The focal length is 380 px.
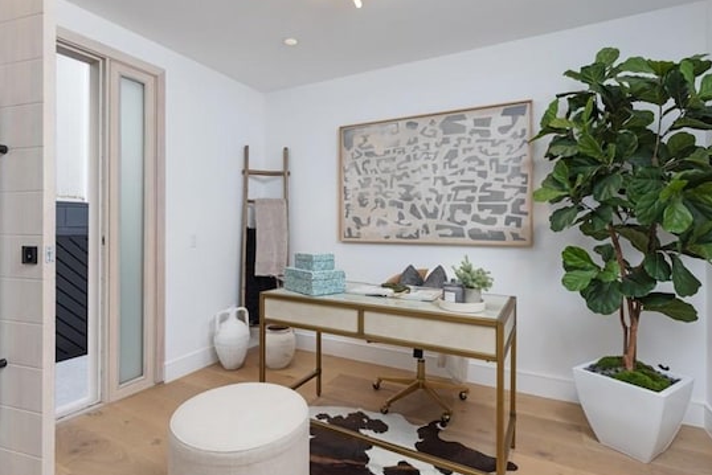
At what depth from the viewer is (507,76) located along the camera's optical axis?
284cm

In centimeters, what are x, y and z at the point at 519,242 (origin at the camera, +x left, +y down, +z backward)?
(-116, 3, -281)

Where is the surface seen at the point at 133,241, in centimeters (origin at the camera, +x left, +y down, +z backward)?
(162, 3, -268)

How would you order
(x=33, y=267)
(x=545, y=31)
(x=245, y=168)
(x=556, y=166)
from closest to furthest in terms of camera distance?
(x=33, y=267), (x=556, y=166), (x=545, y=31), (x=245, y=168)

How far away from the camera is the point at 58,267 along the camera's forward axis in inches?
132

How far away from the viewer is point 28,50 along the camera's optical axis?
1.30m

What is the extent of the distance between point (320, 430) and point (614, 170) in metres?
2.20

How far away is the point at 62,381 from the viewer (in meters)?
2.81

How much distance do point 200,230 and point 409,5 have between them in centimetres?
229

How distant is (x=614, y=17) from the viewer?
8.28 feet

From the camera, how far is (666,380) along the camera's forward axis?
2.14 metres

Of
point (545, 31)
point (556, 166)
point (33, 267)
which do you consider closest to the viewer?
point (33, 267)

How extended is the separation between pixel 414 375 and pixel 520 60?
8.28 feet

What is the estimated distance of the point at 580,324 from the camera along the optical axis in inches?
106

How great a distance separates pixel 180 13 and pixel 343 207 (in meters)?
1.90

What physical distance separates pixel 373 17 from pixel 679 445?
121 inches

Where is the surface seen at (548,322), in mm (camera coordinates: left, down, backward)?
(-1347, 592, -2791)

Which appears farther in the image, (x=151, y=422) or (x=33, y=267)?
(x=151, y=422)

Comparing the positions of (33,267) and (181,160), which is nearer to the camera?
(33,267)

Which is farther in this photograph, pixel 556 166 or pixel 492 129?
pixel 492 129

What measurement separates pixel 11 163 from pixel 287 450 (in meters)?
1.46

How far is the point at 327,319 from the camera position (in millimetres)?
2007

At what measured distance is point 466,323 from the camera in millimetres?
1675
